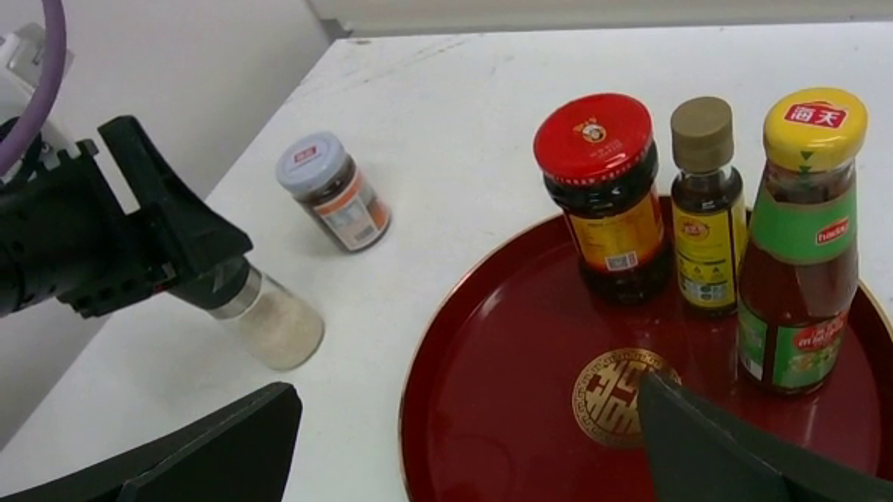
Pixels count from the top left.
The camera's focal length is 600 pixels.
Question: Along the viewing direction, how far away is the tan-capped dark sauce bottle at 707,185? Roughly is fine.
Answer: 30 centimeters.

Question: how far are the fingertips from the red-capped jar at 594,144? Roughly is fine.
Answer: Close to 21 centimeters.

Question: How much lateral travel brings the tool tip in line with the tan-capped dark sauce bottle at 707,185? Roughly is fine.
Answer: 12 centimeters to the right or so.

